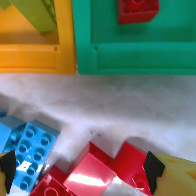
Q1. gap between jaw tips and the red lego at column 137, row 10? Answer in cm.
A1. approx. 13.0 cm

